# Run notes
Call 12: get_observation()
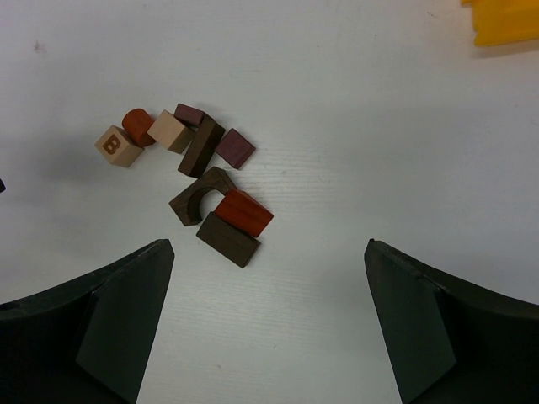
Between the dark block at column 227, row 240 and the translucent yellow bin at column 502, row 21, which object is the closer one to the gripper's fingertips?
the dark block
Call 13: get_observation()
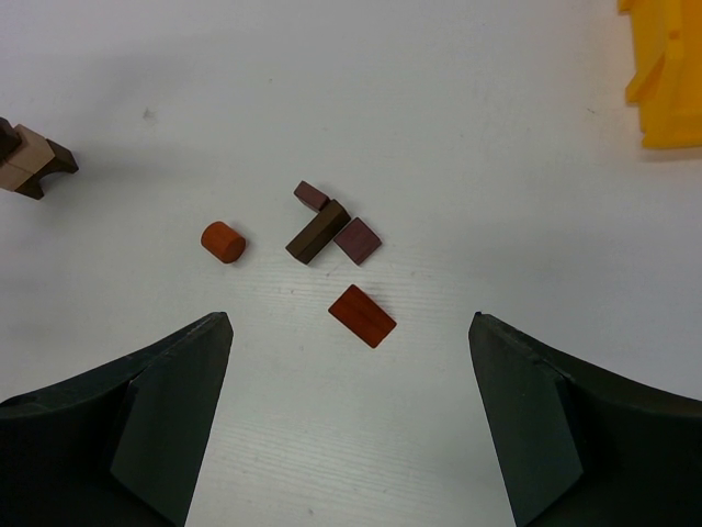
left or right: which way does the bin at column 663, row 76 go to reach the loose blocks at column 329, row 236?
left
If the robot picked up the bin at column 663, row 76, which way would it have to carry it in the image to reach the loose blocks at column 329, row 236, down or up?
down
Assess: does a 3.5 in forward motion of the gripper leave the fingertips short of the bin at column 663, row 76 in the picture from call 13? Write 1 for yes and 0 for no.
1
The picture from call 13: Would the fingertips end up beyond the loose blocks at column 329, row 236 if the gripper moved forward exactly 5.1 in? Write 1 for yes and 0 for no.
0
